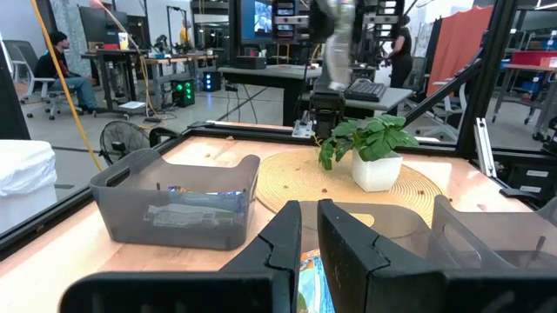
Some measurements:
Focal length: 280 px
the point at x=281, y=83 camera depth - 122 cm
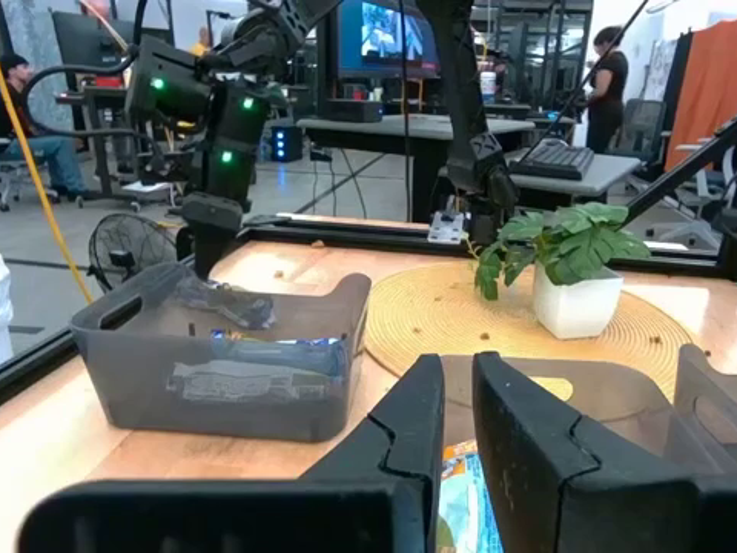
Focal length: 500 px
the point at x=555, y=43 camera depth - 365 cm
